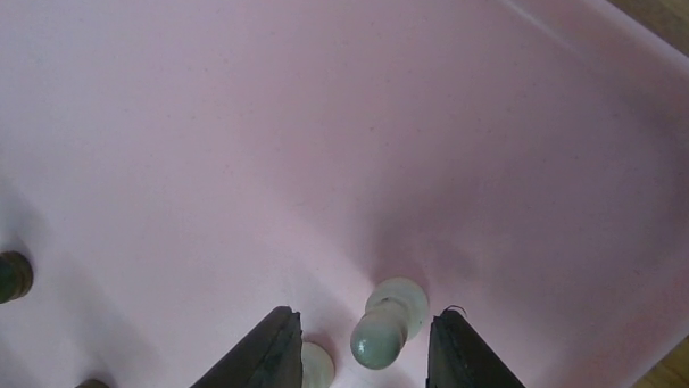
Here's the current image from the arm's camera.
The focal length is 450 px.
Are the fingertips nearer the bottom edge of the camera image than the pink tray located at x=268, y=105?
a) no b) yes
b
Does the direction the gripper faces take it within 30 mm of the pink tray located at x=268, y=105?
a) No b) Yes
a
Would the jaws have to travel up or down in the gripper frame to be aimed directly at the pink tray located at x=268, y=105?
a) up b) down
a
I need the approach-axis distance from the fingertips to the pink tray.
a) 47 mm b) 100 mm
a
